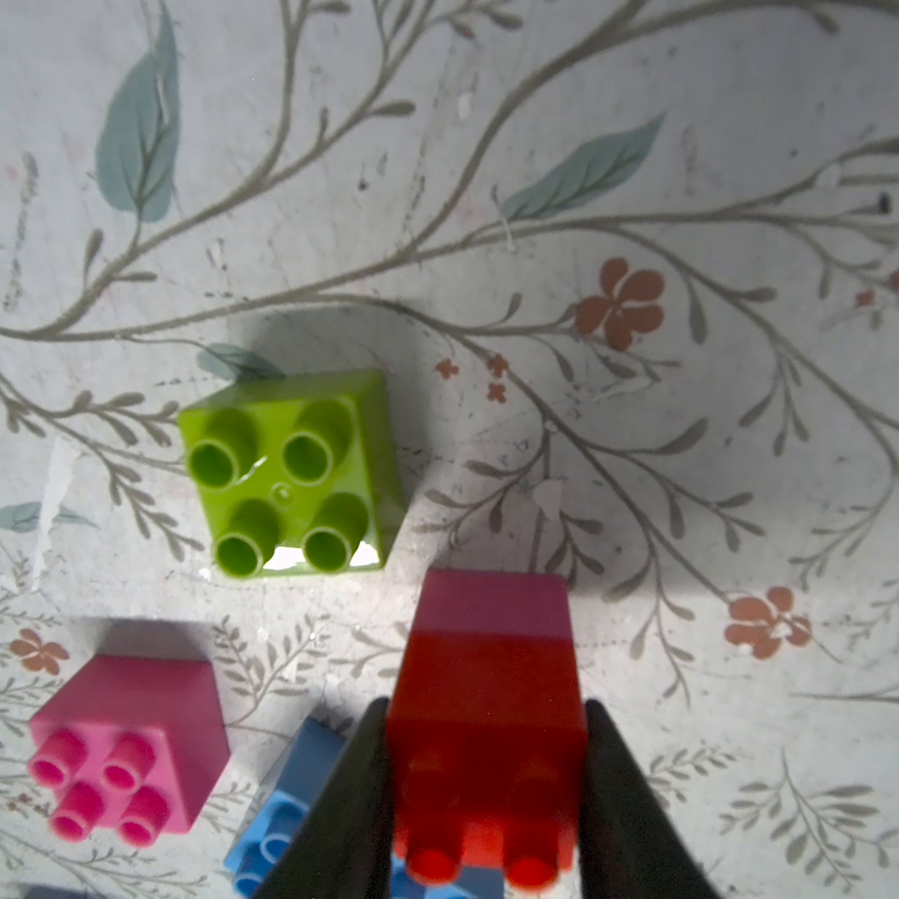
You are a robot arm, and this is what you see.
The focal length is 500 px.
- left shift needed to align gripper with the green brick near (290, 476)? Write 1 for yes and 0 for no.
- 1
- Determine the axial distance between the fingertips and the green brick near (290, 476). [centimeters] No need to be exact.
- ~1 centimeter
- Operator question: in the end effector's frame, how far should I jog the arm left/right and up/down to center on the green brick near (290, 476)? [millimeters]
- 34 millimeters left and 46 millimeters up
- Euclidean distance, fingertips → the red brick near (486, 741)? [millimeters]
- ~18 millimeters
